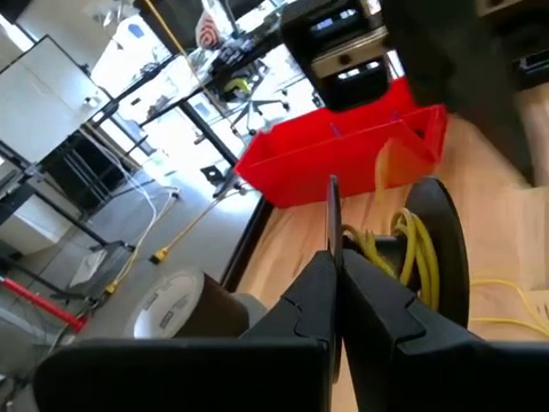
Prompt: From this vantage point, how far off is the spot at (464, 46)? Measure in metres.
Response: About 0.142 m from the camera.

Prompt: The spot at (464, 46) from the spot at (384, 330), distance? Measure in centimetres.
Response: Somewhere around 13.0 cm.

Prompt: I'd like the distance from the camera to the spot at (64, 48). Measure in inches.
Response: 151.3 in, roughly.

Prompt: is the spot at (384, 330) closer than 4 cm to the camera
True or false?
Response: False.

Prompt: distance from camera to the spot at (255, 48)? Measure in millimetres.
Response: Close to 2060 mm.

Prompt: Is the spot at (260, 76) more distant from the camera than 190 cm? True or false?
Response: True.

